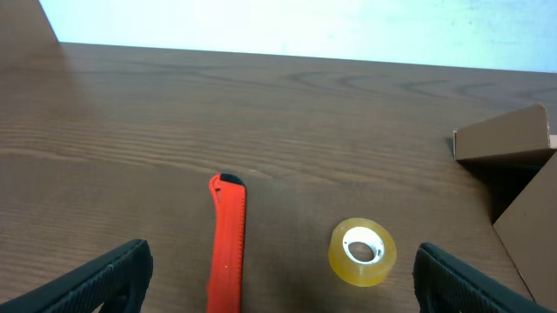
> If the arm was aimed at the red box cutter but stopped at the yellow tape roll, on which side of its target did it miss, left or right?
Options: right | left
right
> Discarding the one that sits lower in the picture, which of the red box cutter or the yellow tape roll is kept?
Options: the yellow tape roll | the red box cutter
the red box cutter
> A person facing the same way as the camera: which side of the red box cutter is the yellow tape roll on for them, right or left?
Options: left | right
right
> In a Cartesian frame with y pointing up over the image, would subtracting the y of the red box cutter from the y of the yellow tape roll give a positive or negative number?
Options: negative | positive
negative
